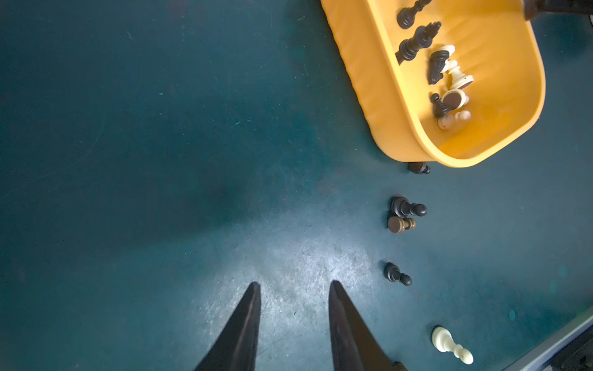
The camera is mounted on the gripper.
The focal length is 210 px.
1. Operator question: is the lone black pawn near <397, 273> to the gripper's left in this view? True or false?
false
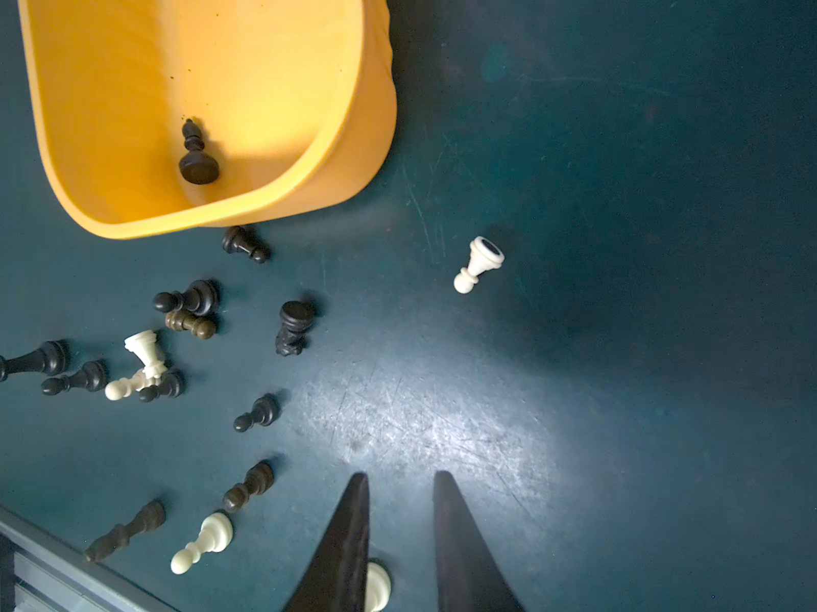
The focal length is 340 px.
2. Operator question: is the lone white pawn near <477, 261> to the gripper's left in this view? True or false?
false
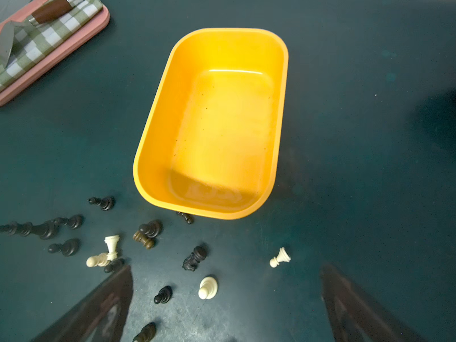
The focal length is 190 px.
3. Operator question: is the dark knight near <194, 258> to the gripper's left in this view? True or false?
true
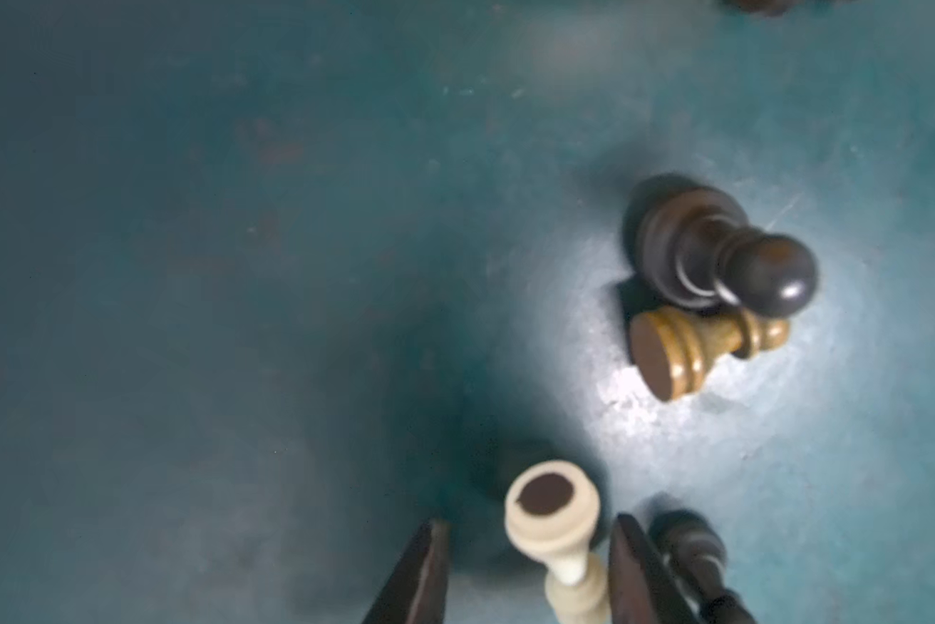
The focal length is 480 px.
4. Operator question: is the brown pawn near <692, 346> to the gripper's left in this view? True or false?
false
